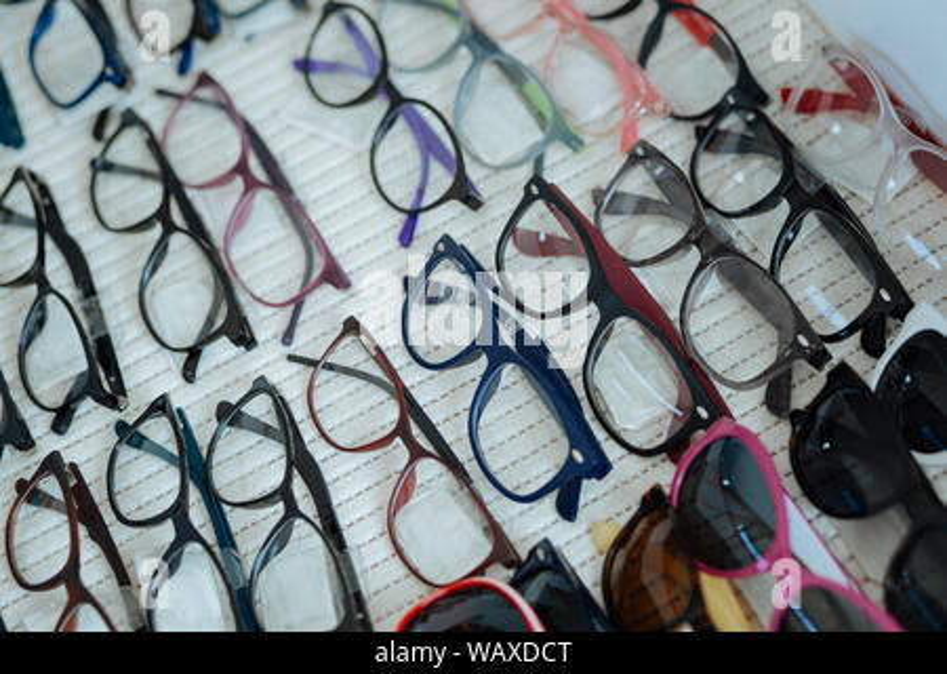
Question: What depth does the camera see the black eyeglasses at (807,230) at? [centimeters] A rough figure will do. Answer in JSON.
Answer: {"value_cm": 76}

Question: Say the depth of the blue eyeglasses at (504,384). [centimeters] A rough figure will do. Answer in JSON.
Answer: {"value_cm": 75}

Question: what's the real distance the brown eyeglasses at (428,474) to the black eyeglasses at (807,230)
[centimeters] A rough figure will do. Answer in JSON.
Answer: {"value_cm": 21}

